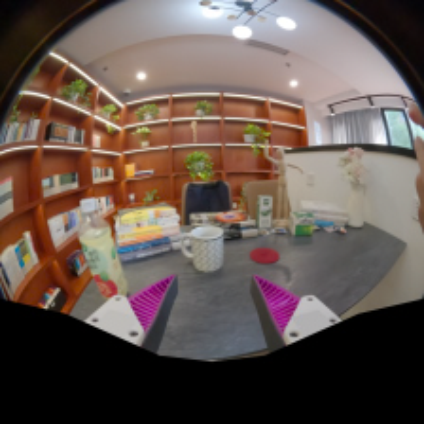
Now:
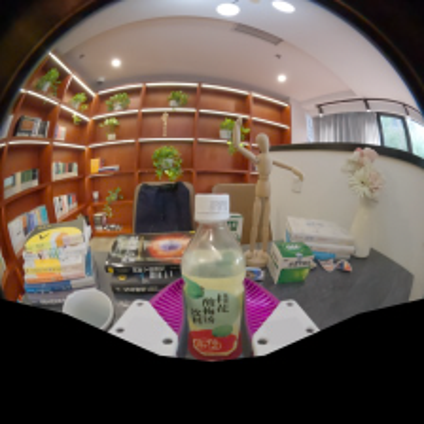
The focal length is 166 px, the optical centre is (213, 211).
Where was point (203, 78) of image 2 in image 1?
[224, 88]
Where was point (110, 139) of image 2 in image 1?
[144, 146]
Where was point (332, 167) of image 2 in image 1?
[335, 164]
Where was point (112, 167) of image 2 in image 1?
[147, 171]
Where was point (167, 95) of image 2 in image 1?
[193, 105]
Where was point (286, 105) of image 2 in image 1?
[301, 107]
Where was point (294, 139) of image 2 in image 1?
[310, 138]
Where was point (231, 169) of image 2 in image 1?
[257, 169]
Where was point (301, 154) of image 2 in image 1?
[313, 154]
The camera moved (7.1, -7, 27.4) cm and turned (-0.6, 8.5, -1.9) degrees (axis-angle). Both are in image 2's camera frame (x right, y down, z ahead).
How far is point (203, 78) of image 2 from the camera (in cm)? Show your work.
Match in image 1: (224, 88)
Lens distortion: too large to triangulate
Estimated depth: about 187.1 cm
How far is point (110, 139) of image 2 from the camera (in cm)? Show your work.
Match in image 1: (144, 146)
Lens distortion: too large to triangulate
Estimated depth: about 182.4 cm
